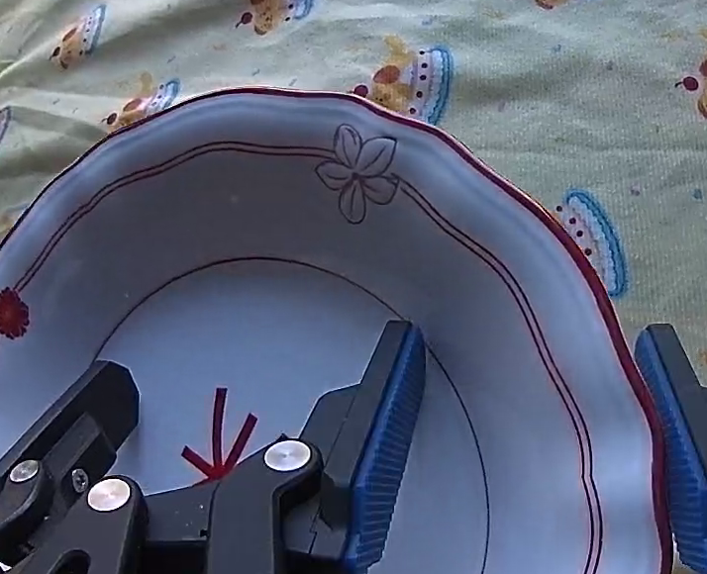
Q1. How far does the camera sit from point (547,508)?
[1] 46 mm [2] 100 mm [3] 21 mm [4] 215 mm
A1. [2] 100 mm

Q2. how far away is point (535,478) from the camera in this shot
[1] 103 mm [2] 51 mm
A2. [1] 103 mm

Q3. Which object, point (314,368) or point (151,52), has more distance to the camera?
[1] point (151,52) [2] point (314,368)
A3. [1] point (151,52)

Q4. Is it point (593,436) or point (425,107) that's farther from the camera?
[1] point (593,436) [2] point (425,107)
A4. [2] point (425,107)

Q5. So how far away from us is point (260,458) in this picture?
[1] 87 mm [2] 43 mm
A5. [1] 87 mm

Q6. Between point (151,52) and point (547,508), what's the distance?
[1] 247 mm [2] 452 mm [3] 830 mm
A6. [1] 247 mm

